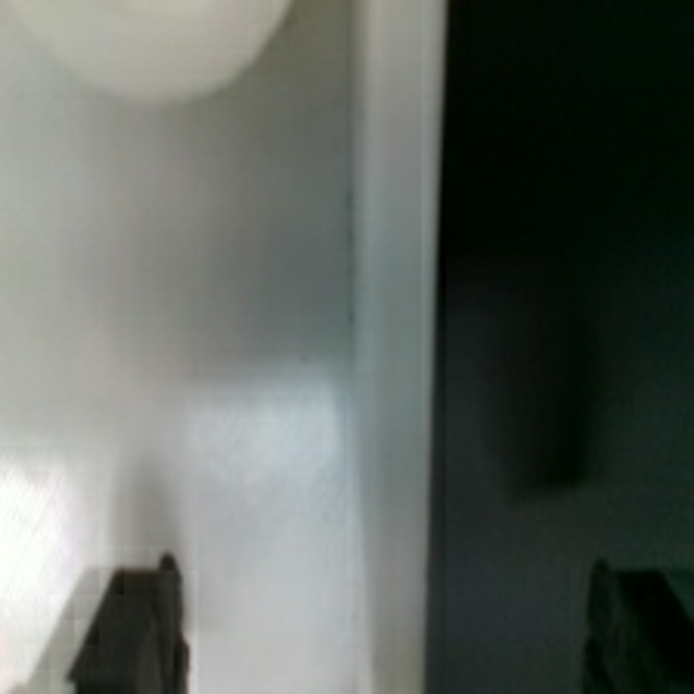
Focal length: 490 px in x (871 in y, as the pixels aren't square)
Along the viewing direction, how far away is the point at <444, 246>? Somewhere near 9.2 cm.
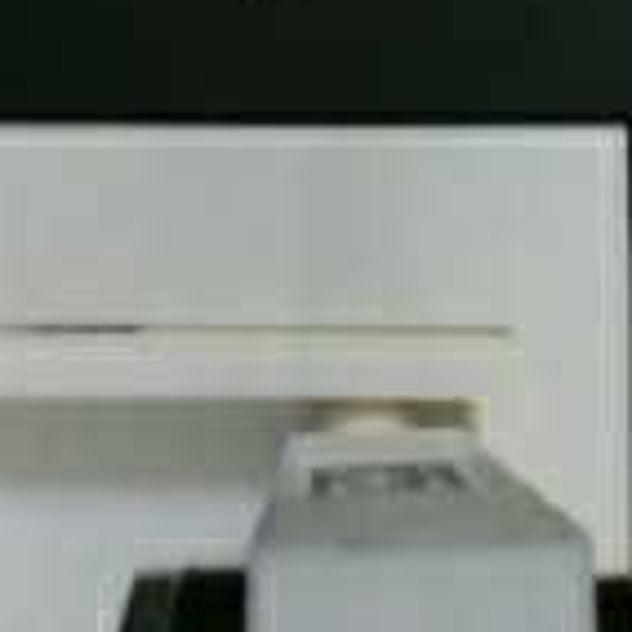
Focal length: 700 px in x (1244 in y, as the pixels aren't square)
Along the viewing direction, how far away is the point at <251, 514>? Somewhere near 15.0 cm.
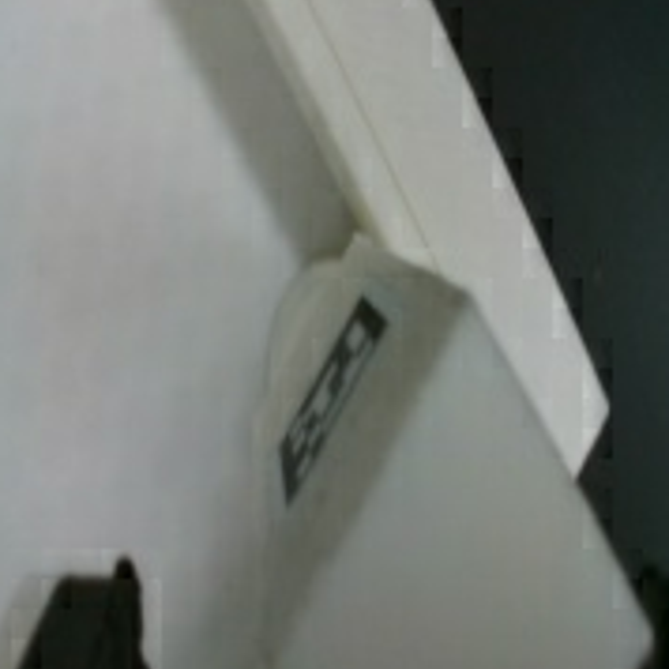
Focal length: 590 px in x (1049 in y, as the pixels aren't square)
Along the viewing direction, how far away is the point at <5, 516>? Somewhere near 14.0 cm.
